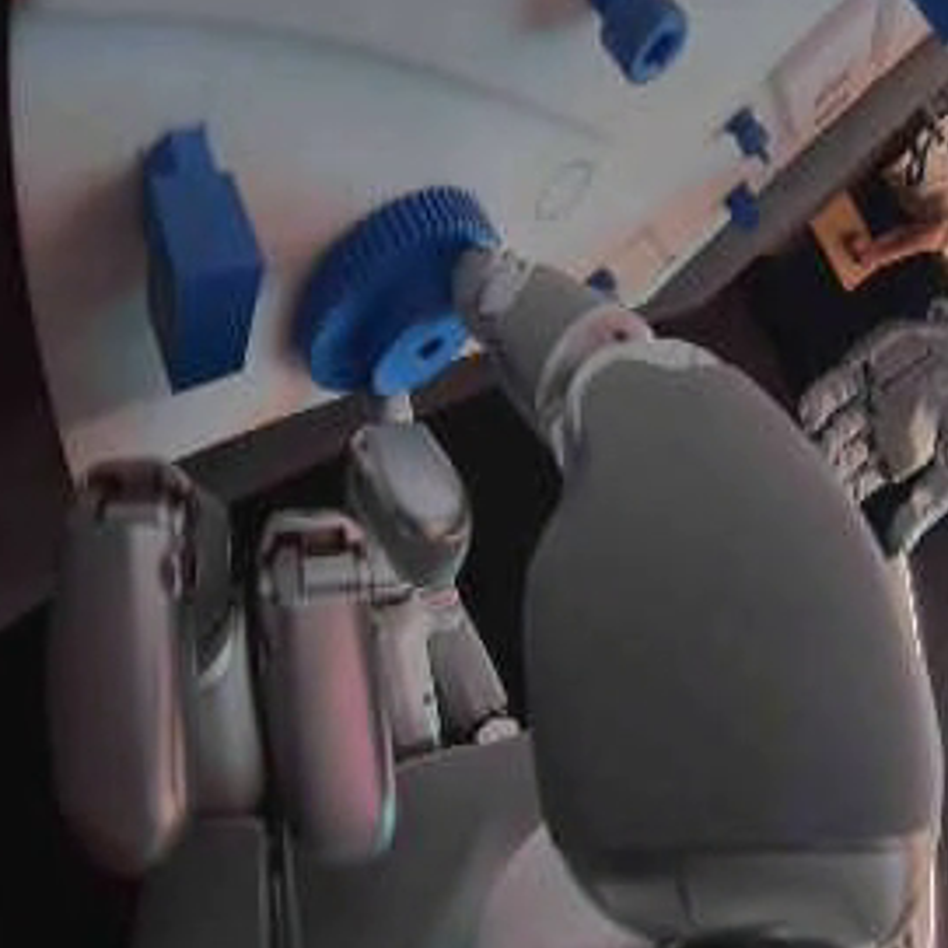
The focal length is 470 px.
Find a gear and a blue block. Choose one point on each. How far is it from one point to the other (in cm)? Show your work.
Gear: pixel (393, 288), depth ≈ 11.3 cm
Blue block: pixel (197, 253), depth ≈ 5.1 cm
Offset in the image plane ≈ 1.7 cm
Depth offset = 11.3 − 5.1 = 6.2 cm
Total distance = √(offset in the image plane² + depth offset²) = √(1.7² + 6.2²) = 6.4 cm
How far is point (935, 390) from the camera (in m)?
0.260
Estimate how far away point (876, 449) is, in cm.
29.2
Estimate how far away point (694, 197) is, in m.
0.251
